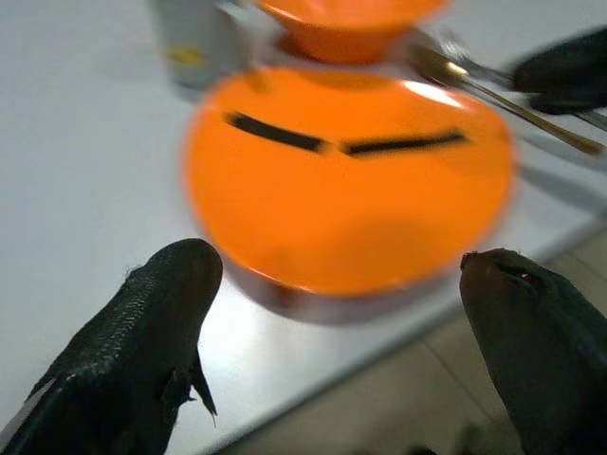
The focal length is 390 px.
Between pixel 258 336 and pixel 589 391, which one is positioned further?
pixel 258 336

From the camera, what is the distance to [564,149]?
28.4cm

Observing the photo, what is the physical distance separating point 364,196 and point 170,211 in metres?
0.12

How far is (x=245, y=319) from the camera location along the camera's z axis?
0.20 meters

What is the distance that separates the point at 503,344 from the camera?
0.08 meters

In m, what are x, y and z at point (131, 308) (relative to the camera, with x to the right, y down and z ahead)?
(-0.030, 0.014, 0.066)

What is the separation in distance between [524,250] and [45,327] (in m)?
0.27

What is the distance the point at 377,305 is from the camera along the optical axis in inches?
8.13

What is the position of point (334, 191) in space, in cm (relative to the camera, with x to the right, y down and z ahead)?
(1.8, -2.4, 25.4)

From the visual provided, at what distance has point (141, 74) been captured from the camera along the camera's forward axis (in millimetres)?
358

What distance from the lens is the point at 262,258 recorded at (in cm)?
21.0

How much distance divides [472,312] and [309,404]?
0.385 feet

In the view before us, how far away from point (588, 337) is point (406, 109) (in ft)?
0.90

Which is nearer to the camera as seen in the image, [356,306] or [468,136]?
[356,306]

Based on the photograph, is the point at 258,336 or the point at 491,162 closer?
the point at 258,336

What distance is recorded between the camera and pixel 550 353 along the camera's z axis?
68 mm

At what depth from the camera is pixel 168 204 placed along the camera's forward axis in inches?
9.91

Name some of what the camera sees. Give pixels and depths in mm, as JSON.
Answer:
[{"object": "plate", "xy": [341, 181], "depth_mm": 260}]
